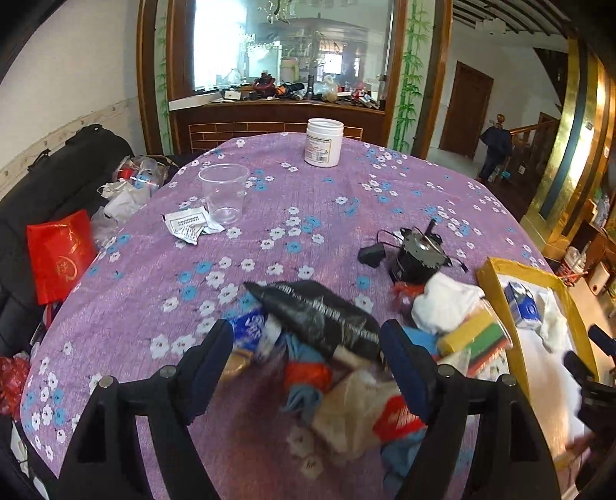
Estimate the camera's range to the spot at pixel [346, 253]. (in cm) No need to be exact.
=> About 31 centimetres
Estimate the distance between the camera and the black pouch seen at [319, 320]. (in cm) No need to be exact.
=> About 18 centimetres
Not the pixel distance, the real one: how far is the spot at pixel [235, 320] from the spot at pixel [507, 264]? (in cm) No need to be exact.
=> About 40 centimetres
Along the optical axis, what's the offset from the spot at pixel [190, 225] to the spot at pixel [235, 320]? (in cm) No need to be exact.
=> About -11 centimetres
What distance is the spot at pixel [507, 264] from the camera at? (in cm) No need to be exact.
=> About 28 centimetres
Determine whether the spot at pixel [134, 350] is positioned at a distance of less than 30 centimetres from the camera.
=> Yes
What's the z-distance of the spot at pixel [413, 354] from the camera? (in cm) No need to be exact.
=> About 8 centimetres
